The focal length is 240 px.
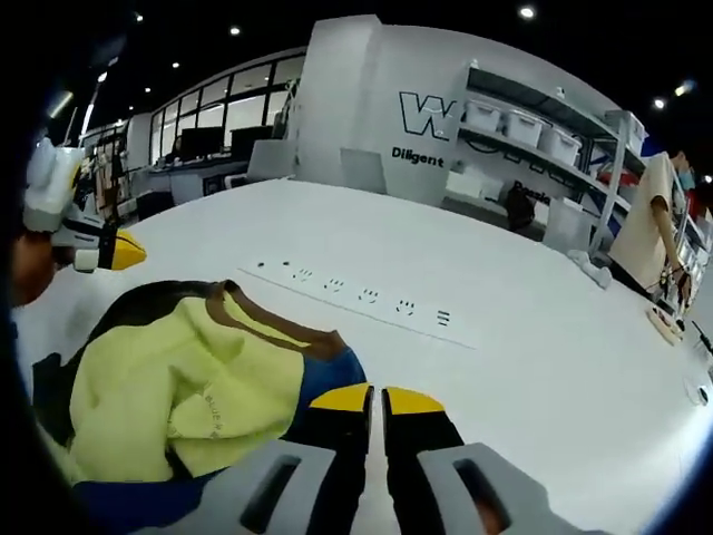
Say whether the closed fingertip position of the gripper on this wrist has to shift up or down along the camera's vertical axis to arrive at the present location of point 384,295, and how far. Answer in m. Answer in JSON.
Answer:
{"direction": "up", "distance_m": 0.037}

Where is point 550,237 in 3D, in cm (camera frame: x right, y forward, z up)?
(120.6, 122.2, 28.1)

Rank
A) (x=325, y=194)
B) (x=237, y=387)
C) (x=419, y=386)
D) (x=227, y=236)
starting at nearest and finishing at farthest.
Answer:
1. (x=237, y=387)
2. (x=419, y=386)
3. (x=227, y=236)
4. (x=325, y=194)

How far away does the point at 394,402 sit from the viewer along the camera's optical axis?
90 millimetres

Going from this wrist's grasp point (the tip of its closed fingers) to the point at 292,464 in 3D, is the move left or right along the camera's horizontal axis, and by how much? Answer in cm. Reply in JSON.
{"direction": "left", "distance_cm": 3.5}

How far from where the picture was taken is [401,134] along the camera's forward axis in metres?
2.020

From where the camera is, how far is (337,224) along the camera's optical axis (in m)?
0.445

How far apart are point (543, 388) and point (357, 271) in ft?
0.842

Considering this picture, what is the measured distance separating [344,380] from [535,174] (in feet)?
8.496

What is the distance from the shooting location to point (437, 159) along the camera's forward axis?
2.049 metres

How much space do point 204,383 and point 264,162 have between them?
2.164 m

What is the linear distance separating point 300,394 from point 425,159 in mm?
2398

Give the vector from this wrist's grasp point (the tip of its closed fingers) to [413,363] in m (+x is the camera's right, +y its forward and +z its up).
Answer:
(0.025, 0.057, -0.014)

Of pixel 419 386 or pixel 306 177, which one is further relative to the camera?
pixel 306 177

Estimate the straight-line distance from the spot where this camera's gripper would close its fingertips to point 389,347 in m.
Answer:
0.070

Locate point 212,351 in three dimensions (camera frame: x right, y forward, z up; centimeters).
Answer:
(-12.3, 14.7, -5.6)

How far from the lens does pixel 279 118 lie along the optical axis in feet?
6.097

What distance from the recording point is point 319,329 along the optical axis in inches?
8.03

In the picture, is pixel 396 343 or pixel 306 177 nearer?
pixel 396 343

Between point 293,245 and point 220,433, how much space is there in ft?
0.947

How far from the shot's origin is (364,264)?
321 millimetres

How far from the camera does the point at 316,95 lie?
176.6 cm

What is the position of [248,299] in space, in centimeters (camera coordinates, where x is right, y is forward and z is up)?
(-12.2, 21.4, -2.0)

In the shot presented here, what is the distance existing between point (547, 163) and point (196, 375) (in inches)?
106.94

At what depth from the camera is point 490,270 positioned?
0.374 meters

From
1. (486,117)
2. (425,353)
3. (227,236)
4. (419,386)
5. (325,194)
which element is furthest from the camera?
(486,117)
